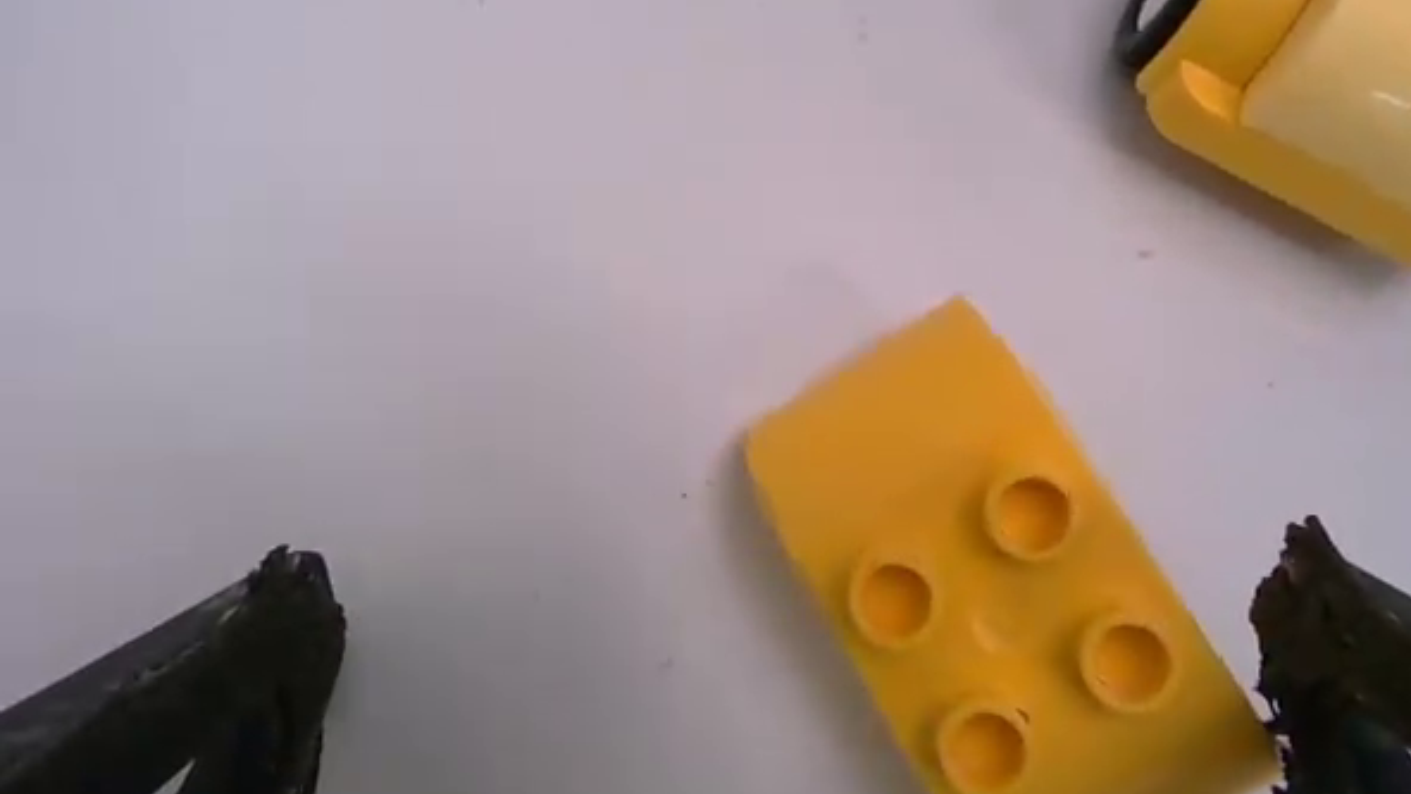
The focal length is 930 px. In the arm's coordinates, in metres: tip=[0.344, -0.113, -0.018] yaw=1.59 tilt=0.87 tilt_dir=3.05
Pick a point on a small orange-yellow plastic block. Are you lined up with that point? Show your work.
Small orange-yellow plastic block: at (954, 506)
Where the gripper would land if it went straight down: (767, 614)
Gap right in the image ≈ 0.017 m
Gap up in the image ≈ 0.010 m
Image right, in the arm's axes = (cos(yaw), sin(yaw)) = (cos(1.59), sin(1.59)) = (-0.019, 1.000)
Image up, in the arm's axes = (-sin(yaw), cos(yaw)) = (-1.000, -0.019)
Move = gap right × image right + gap up × image up = 0.017 × (-0.019, 1.000) + 0.010 × (-1.000, -0.019) = (-0.010, 0.017) m
Target = tip + move = (0.344, -0.113) + (-0.010, 0.017) = (0.334, -0.096) m
Length of the move = √((-0.010)² + 0.017²) = 0.01972 m
Lined up (within 0.02 m)? 0.01972 < 0.02, so yes
